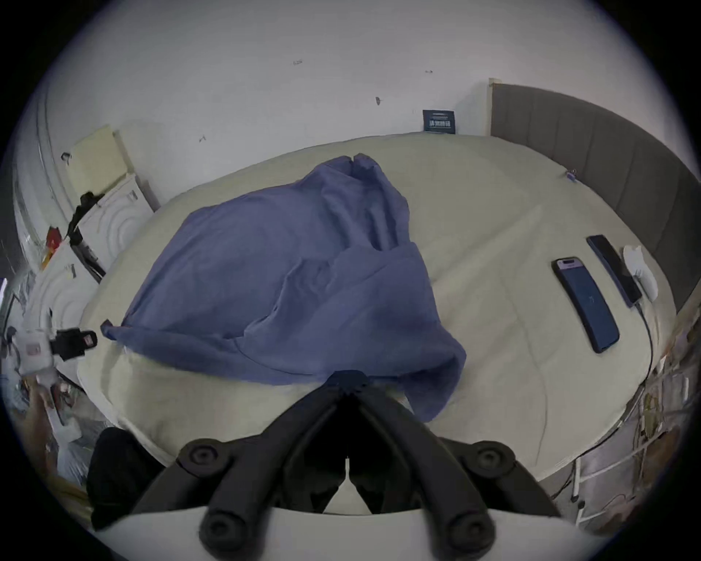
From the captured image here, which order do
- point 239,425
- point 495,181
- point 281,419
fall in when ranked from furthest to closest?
1. point 495,181
2. point 239,425
3. point 281,419

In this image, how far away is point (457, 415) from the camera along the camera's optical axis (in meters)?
0.134

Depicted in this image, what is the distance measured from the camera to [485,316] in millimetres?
186

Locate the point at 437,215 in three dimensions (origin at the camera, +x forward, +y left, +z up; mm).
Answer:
(303, -139, 105)

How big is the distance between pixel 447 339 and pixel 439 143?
2.433 ft

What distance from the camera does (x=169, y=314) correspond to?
0.233 metres

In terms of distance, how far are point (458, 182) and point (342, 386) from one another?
17.50 inches

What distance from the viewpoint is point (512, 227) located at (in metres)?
0.257

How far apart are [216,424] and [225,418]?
1.5 cm

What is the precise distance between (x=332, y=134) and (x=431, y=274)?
3.259ft

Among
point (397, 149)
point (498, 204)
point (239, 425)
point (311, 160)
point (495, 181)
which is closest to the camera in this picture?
point (239, 425)

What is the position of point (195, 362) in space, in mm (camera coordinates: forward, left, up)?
(193, 188, -98)

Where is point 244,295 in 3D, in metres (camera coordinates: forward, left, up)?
(0.249, 0.139, -0.019)

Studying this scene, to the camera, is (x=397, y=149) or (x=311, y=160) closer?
(x=397, y=149)

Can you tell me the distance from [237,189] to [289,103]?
57.8 cm

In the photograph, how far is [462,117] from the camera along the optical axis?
760 millimetres

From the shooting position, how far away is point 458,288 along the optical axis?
21.3cm

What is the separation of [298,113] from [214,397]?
113.8 centimetres

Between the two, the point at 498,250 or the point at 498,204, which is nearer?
the point at 498,250

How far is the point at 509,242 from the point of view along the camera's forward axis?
240 millimetres

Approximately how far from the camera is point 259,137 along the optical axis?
33.63 inches

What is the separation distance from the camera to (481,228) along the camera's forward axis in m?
0.267

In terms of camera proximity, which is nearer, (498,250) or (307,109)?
(498,250)
